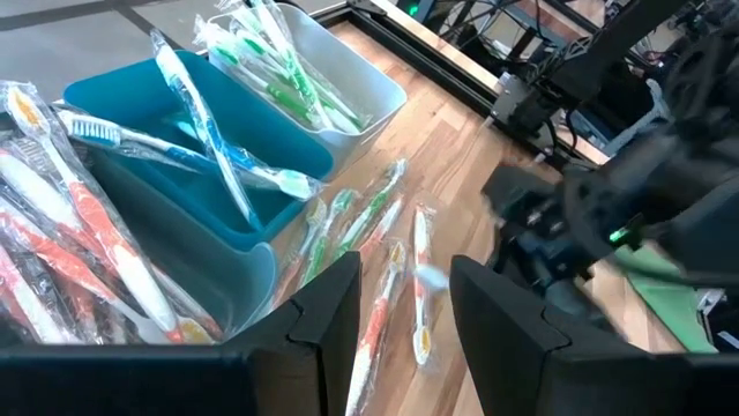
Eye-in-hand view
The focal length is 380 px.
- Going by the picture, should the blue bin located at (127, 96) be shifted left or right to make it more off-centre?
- Left.
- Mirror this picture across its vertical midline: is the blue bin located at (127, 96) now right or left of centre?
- Right.
